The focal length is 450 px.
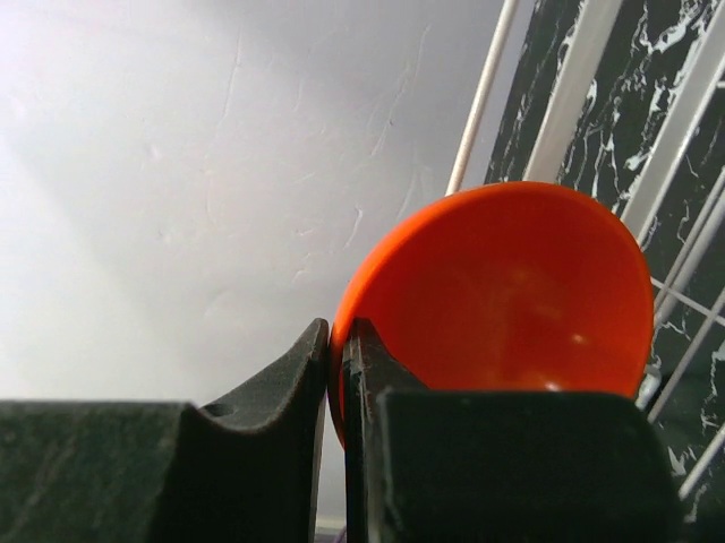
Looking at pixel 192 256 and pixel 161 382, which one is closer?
pixel 192 256

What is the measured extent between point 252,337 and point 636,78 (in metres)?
0.56

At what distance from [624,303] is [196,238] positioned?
563 mm

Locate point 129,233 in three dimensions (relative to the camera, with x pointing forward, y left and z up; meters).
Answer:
(0.603, 0.318, 0.057)

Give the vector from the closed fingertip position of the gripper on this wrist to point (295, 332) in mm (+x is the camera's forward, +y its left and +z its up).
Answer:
(526, 95, -69)

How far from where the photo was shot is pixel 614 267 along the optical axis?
143 mm

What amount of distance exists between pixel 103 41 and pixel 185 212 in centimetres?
21.4

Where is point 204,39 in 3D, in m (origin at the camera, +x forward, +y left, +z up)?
(0.512, 0.184, 0.275)

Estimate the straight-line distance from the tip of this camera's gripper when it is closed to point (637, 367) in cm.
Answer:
10.2

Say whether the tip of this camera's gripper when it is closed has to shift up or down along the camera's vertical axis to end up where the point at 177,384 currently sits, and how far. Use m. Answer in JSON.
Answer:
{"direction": "down", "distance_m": 0.156}

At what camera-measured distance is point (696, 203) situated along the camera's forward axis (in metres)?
0.24

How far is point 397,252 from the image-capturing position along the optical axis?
12.8 cm

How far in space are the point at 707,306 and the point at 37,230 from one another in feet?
2.37

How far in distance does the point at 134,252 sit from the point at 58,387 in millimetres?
282

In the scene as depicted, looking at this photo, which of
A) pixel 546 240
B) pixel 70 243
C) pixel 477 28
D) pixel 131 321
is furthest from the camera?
pixel 131 321

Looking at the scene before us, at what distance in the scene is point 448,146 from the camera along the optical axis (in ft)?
1.88

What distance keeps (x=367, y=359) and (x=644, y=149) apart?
0.27m

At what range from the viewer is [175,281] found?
634 millimetres

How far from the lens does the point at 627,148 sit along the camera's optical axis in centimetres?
29.8

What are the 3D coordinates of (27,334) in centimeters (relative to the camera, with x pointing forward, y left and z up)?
(65.9, 50.2, -8.8)

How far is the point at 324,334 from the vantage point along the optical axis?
132 mm

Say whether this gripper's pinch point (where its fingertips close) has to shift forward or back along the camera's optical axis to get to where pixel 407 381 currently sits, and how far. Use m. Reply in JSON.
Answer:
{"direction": "back", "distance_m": 0.060}

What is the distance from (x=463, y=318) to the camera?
165mm

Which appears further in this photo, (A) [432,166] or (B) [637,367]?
(A) [432,166]

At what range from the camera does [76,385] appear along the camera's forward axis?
0.70m

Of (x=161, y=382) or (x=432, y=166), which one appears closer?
(x=432, y=166)

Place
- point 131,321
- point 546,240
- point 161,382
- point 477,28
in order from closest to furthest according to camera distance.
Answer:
point 546,240
point 477,28
point 131,321
point 161,382
